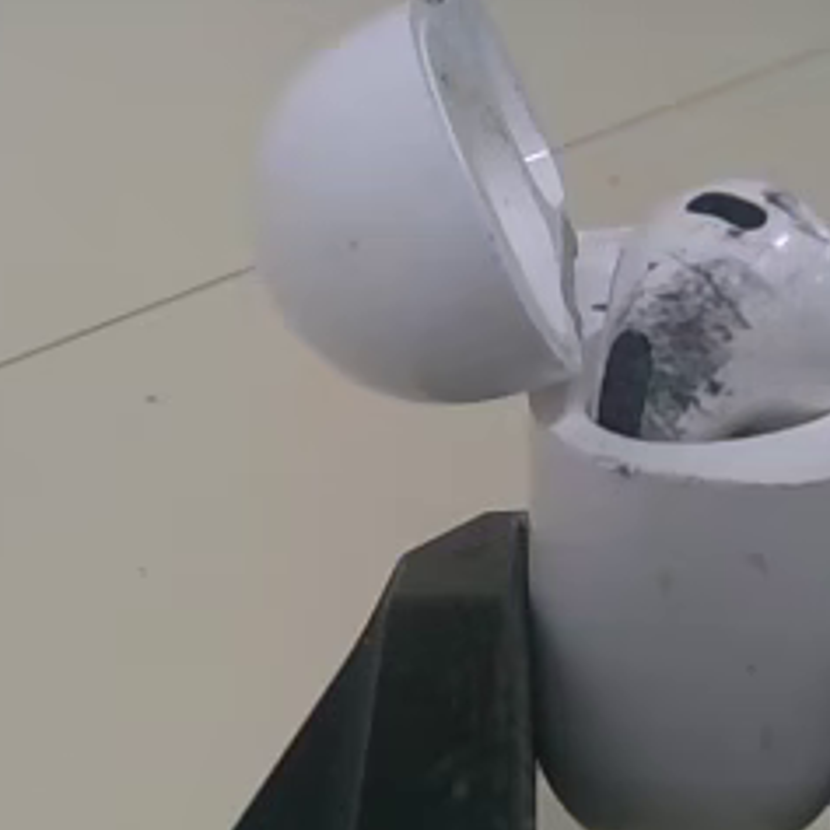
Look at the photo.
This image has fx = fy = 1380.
Which way, left or right, would the earbud at (740, 309) travel in the picture if someone kicked it straight at the lid?

left

Knock the lid into the earbud at (740, 309): which way does the earbud at (740, 309) go on camera, right or left?

right

